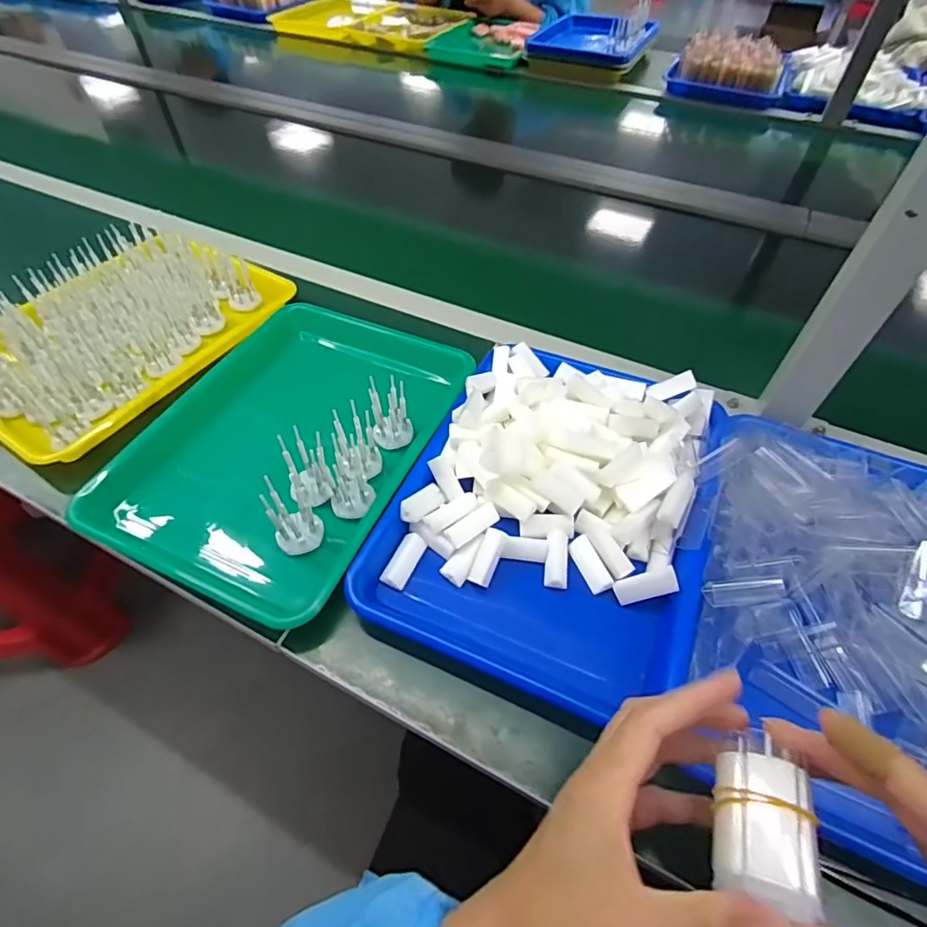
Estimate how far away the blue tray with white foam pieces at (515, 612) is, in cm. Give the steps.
Opposite edges: (382, 513), (687, 675)
True size ~ 30.4 cm
Size in pixels = sqrt((687 - 382)**2 + (675 - 513)**2) = 345 px
Focal length ~ 520 px
Depth = focal length * true size / size in pixels = 520 * 30.4 / 345 = 45.8 cm
